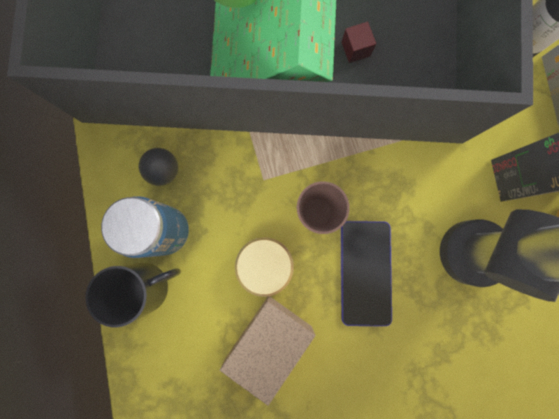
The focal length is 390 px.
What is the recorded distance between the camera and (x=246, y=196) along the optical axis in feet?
1.979

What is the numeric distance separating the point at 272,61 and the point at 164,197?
0.269 m

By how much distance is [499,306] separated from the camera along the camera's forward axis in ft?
1.933

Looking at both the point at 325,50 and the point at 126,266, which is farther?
the point at 126,266

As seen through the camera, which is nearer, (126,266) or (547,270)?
(547,270)

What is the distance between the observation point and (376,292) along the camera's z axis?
0.582 meters

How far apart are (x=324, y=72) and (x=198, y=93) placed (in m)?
0.152

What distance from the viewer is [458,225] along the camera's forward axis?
22.52 inches

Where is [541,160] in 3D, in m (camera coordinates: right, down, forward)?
(0.335, -0.062, 0.499)

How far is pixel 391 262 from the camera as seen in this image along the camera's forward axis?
0.595 m

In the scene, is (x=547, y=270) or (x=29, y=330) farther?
(x=29, y=330)

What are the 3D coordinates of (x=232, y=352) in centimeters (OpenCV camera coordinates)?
(-6.3, 19.2, 52.2)

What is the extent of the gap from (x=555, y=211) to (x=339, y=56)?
1.359 ft

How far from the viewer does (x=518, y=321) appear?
58.7 cm

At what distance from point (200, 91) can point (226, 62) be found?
11.3 centimetres

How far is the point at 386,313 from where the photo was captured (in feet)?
1.901

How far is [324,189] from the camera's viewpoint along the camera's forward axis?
21.40 inches
